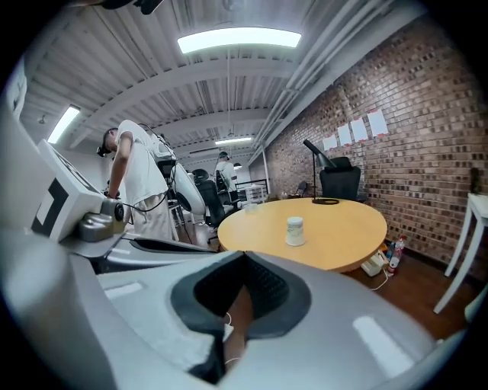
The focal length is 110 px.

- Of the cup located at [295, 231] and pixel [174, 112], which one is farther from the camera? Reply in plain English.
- Pixel [174, 112] is farther.
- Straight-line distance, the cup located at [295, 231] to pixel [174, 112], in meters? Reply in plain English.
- About 3.52 meters, straight-line.
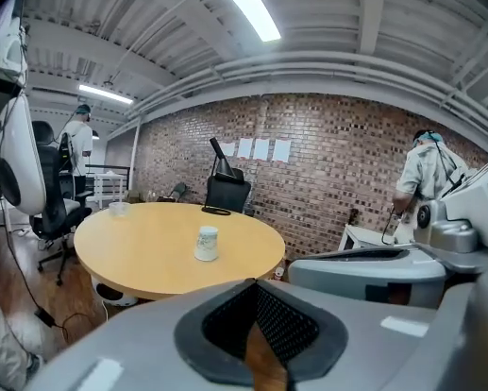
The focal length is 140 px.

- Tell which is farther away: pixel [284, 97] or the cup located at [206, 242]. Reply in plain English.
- Pixel [284, 97] is further.
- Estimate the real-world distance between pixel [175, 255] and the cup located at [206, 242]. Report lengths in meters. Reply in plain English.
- Best guess: 0.11 meters.
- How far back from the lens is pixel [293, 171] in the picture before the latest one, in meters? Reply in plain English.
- It's 3.14 meters away.
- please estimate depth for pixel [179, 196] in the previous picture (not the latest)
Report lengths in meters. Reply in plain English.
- Estimated at 0.82 meters.
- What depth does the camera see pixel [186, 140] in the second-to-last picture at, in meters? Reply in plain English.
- It's about 3.93 meters away.
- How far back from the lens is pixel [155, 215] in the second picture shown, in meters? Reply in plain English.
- Roughly 0.72 meters.
